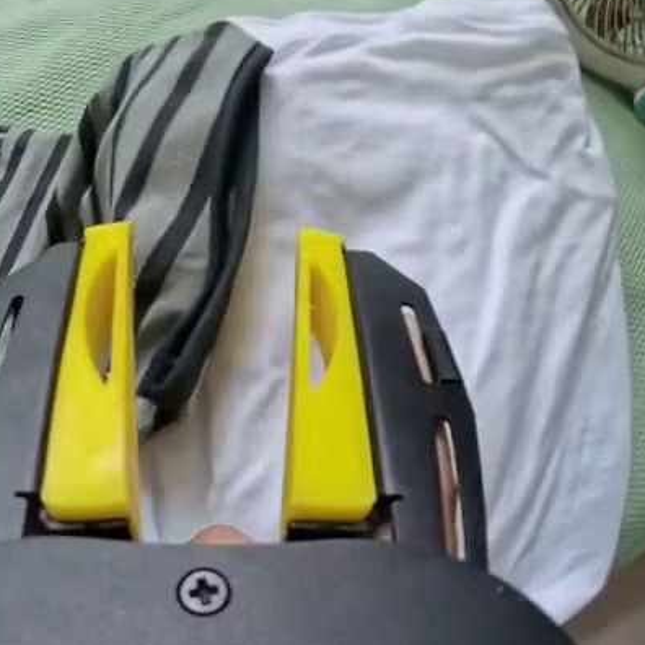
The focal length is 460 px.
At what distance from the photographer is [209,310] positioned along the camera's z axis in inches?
6.82

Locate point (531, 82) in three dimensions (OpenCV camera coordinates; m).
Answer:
(0.126, -0.129, 0.227)

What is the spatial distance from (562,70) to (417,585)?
0.275m

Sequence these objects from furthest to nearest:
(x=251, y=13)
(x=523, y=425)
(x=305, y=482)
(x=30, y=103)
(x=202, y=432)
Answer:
(x=251, y=13), (x=30, y=103), (x=523, y=425), (x=202, y=432), (x=305, y=482)

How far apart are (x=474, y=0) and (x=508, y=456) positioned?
249 millimetres

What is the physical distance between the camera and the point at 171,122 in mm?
183

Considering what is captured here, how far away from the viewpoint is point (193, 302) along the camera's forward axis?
0.174 metres

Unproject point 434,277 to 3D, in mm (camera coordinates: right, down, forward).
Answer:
(51, -19, 206)

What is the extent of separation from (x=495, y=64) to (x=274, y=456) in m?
0.232

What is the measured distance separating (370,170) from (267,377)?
105 millimetres

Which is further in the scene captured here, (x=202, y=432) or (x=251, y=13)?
(x=251, y=13)

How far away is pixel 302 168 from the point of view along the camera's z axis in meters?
0.194

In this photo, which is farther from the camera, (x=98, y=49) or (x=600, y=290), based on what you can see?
(x=98, y=49)

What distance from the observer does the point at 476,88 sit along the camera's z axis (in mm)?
226

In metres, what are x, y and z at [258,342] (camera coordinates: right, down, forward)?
(-0.026, 0.008, 0.184)

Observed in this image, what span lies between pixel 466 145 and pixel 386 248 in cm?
7.6

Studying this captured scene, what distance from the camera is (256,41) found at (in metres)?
0.198

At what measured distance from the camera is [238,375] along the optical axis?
18.1 centimetres

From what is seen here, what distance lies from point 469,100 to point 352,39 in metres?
0.072

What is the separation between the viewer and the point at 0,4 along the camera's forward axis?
0.337 meters

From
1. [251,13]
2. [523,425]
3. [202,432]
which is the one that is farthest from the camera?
[251,13]

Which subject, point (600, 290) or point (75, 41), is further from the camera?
point (75, 41)

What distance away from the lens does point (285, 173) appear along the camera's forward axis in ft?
0.629
